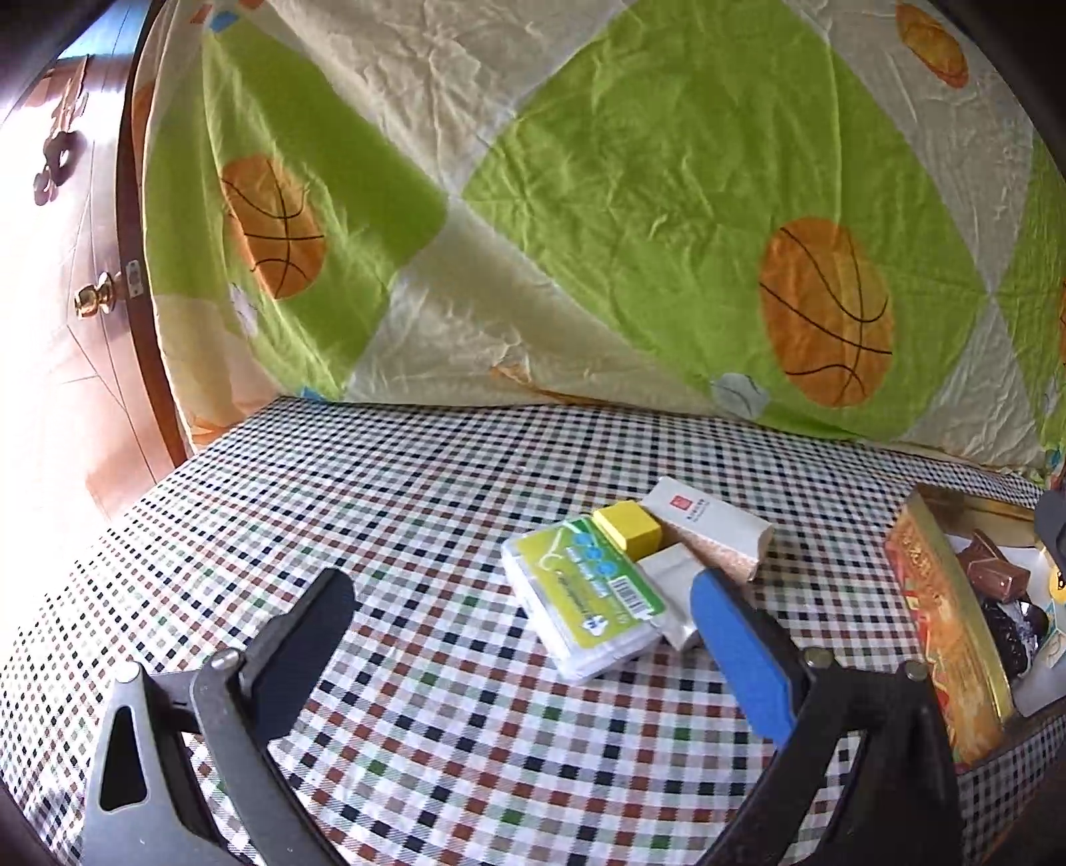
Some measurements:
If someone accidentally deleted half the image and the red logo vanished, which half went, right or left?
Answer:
right
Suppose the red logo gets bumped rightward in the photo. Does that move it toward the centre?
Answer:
no
